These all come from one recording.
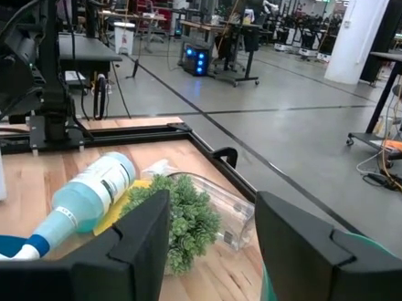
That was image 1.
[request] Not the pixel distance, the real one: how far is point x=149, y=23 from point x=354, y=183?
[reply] 207.2 inches
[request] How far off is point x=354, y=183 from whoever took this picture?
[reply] It's 105.7 inches away.
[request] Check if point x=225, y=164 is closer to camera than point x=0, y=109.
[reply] no
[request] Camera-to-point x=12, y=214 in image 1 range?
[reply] 20.1 inches or so.
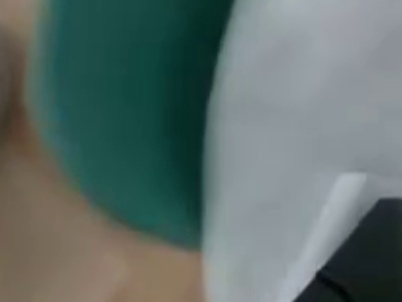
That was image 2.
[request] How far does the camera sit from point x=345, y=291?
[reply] Maybe 2.8 inches.
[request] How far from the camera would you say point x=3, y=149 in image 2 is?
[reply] 10.7 inches or so.
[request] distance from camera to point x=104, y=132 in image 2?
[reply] Looks like 4.5 inches.
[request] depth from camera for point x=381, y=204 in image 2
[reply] The depth is 3.9 inches.
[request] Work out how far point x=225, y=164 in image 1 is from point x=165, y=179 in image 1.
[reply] ~13.7 inches
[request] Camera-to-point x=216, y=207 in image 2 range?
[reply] Roughly 4.9 inches from the viewpoint.
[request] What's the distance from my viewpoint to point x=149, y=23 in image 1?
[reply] Estimated at 246.3 inches.
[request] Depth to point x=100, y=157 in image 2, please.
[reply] 4.5 inches.
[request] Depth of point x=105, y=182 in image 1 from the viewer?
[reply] Close to 20.2 inches.
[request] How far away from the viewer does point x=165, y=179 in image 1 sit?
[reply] Maybe 17.3 inches.
